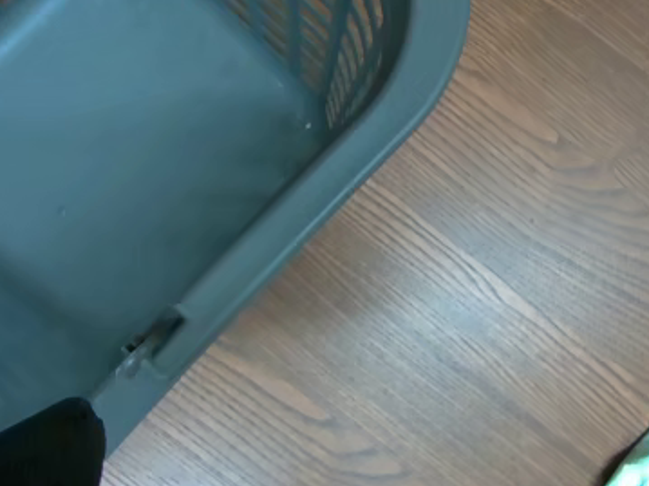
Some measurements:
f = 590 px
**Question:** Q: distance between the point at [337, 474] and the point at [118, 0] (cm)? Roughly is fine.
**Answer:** 39 cm

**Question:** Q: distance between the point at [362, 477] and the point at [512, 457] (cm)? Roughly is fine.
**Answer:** 12 cm

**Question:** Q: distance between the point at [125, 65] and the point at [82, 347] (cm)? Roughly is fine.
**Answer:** 21 cm

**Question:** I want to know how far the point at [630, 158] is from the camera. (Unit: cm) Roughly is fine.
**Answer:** 45 cm

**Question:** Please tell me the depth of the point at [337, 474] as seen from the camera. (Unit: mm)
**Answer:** 455 mm

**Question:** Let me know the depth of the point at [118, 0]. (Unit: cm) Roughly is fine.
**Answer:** 46 cm

